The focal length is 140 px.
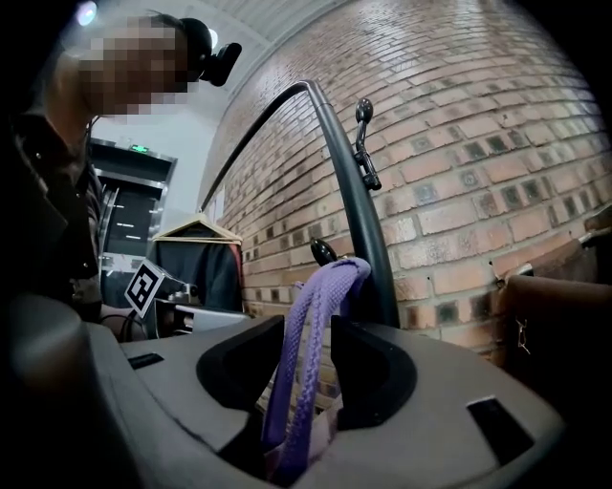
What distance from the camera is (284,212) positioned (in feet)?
1.741

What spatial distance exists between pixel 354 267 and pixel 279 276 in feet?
1.433

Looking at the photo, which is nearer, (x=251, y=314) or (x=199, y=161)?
(x=251, y=314)

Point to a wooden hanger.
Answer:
(197, 240)

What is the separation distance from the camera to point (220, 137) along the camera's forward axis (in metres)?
1.885

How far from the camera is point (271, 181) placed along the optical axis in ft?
2.038

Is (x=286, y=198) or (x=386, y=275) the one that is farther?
(x=286, y=198)

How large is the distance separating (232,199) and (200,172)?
7.478 feet

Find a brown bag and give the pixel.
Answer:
[559, 314]

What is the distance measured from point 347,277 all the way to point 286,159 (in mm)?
622

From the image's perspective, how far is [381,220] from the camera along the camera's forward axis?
1.018ft

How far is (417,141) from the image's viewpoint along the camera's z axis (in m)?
0.256

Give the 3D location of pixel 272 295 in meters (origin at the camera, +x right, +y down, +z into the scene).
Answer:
(-0.130, 0.199, 0.528)

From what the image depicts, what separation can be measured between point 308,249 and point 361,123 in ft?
1.152

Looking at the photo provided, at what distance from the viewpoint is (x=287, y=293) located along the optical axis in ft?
1.565

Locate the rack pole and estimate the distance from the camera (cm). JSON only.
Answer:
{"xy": [351, 190], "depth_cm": 11.2}

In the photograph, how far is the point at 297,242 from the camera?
0.470m

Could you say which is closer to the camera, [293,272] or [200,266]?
[293,272]

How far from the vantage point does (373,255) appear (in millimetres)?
111

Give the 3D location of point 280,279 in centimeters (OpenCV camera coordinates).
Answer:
(-9.1, 12.8, 50.6)
